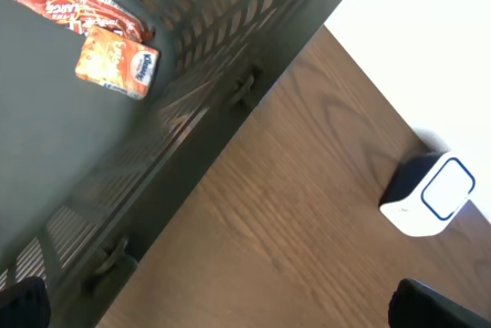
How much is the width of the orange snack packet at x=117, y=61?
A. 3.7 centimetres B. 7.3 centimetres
B. 7.3 centimetres
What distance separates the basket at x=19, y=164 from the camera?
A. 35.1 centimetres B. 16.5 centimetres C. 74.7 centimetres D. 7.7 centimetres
A. 35.1 centimetres
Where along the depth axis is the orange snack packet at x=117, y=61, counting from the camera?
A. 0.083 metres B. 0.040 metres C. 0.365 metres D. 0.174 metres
C. 0.365 metres
